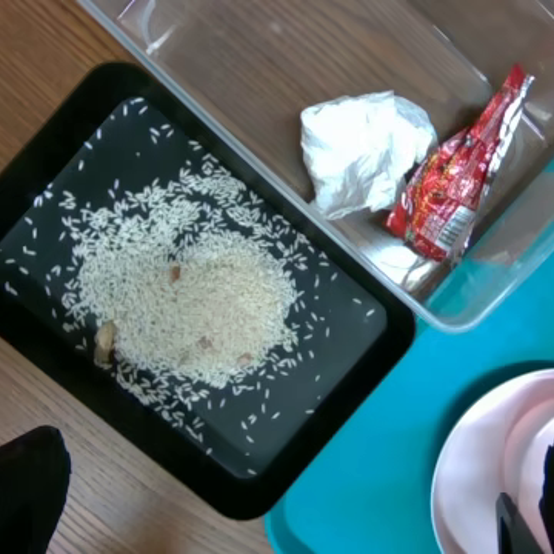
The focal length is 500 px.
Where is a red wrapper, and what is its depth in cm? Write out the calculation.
Position in the image: (433, 216)
Endpoints: (415, 251), (522, 73)
Span in pixels = √((522 − 415)² + (251 − 73)²) = 208 px
Real span ≈ 13.3 cm
Distance from the camera = focal length × real span ÷ span in pixels = 500 × 13.3 ÷ 208 = 32.0 cm
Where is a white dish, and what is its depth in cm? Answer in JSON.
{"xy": [467, 485], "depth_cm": 37.4}
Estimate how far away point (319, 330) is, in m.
0.36
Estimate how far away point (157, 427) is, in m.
0.36
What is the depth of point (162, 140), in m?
0.35
